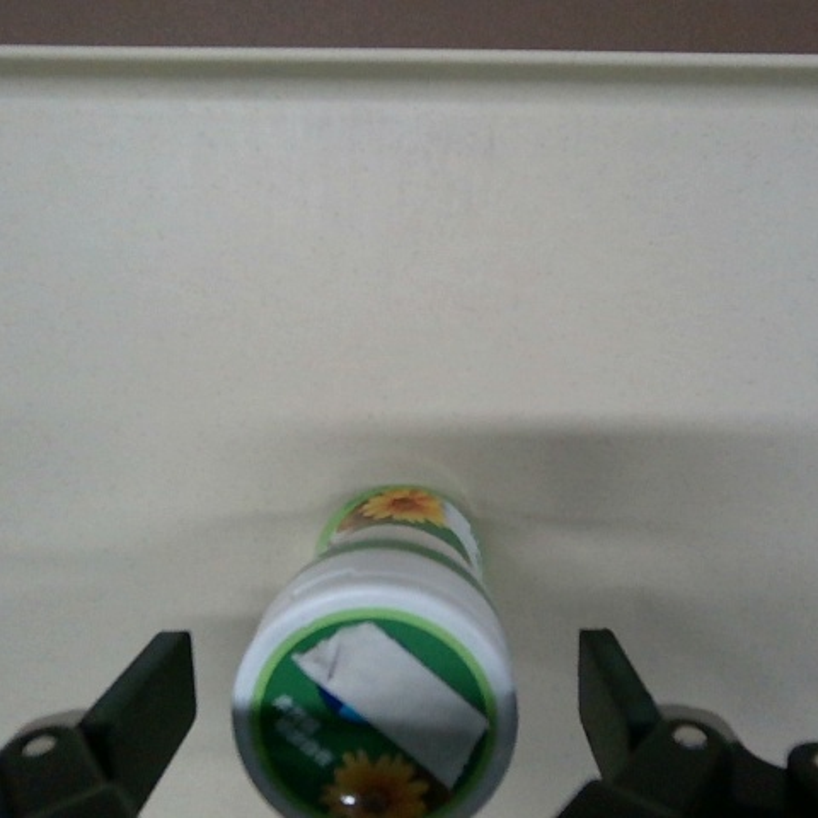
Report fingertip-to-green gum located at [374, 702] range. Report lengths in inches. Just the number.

1.5

